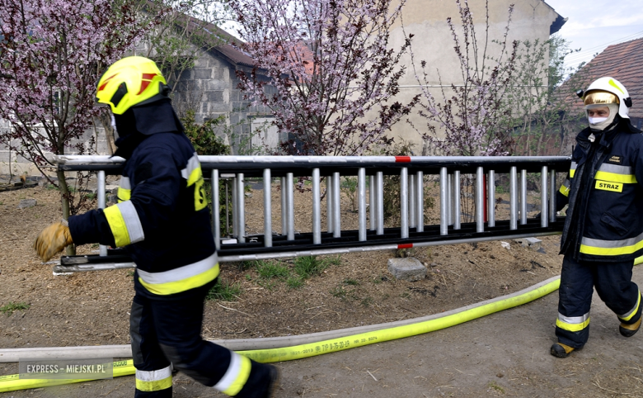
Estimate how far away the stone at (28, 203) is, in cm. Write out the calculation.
Edges: (18, 205), (37, 202)
Physical size: about 30.4 cm
Apparent size = sqrt((37 - 18)^2 + (205 - 202)^2) = 19 px
Focal length: about 510 px
Distance = focal length * physical size / apparent size = 510 * 30.4 / 19 = 816.0 cm
